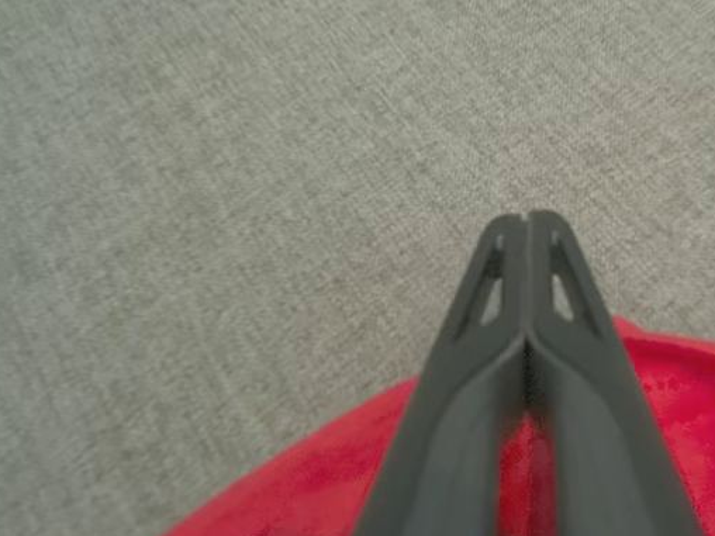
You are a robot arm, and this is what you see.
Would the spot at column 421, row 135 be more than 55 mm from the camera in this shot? Yes.
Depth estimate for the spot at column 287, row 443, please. The depth is 119 mm.
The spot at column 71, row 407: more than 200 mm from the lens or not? No.
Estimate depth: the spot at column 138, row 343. Its depth is about 131 mm.
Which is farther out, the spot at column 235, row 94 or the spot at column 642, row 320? The spot at column 235, row 94, I'd say.
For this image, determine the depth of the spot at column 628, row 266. That's 120 mm.
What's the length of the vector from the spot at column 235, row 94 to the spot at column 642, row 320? About 92 mm, straight-line.
